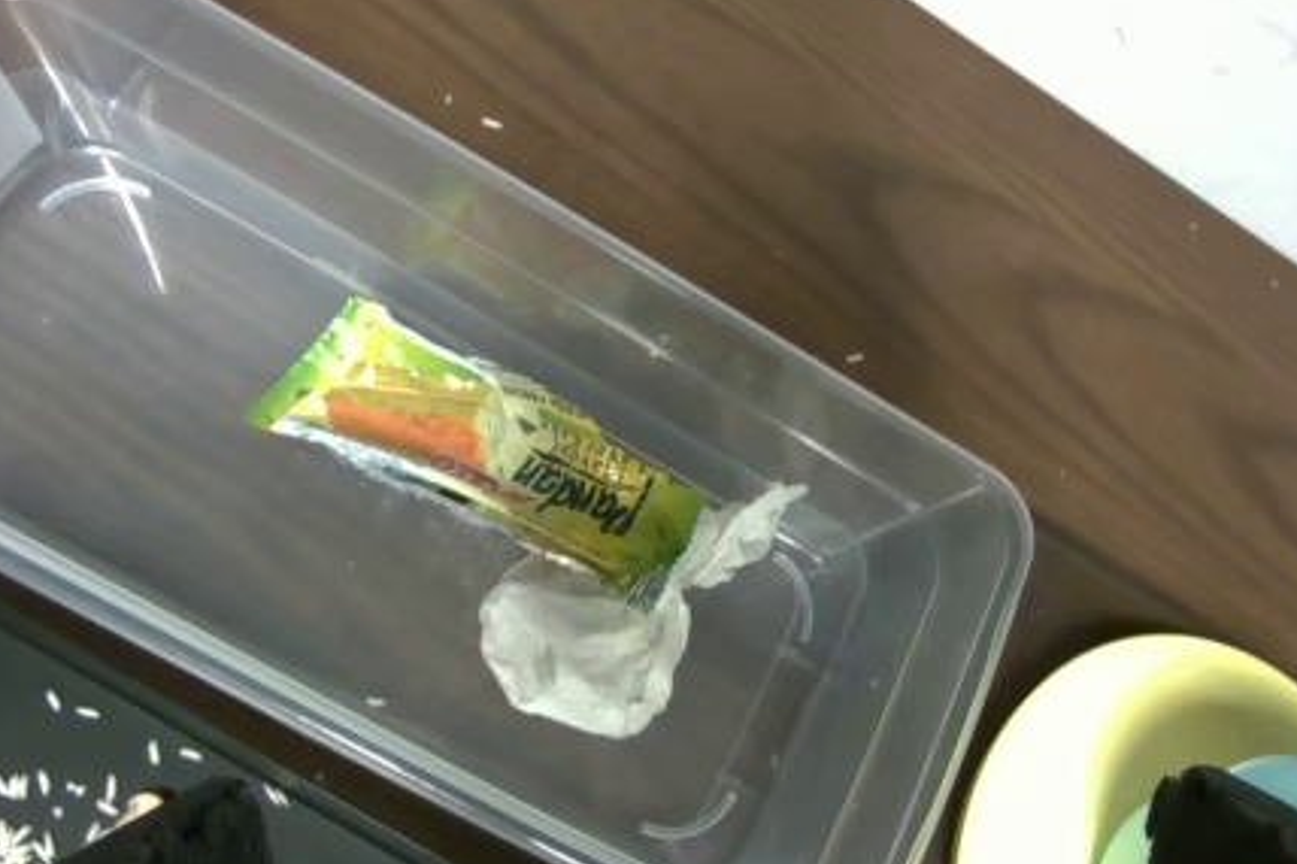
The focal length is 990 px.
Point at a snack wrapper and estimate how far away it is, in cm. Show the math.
Position in the image: (477, 435)
Edges: (304, 358), (688, 539)
Apparent span = √((688 - 304)² + (539 - 358)²) = 425 px
Real span ≈ 13.4 cm
Distance = focal length × real span / apparent span = 990 × 13.4 / 425 = 31.2 cm
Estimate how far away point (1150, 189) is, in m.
0.443
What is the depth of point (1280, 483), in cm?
41.5
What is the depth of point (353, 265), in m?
0.326
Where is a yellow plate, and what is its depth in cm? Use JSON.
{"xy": [1159, 704], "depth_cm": 35.5}
